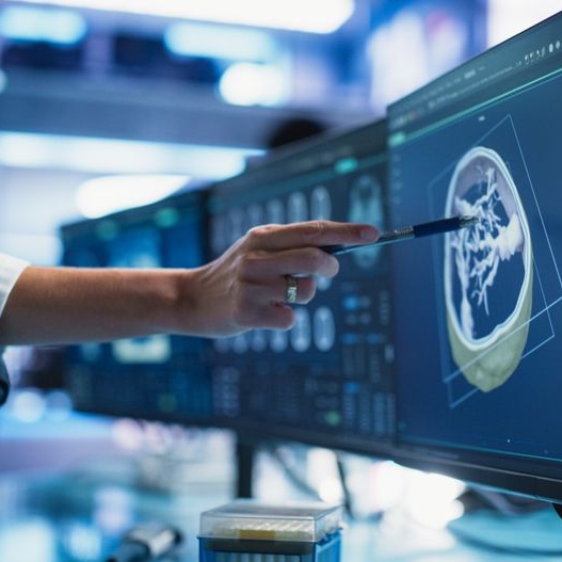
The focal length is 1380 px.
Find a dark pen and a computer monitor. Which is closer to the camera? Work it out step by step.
Dark pen: pixel (408, 234), depth ≈ 102.2 cm
Computer monitor: pixel (342, 307), depth ≈ 132.8 cm
Compare the depths: 102.2 < 132.8
Answer: dark pen
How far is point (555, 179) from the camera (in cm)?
97.8
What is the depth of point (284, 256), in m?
1.06
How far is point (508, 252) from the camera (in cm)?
102.5
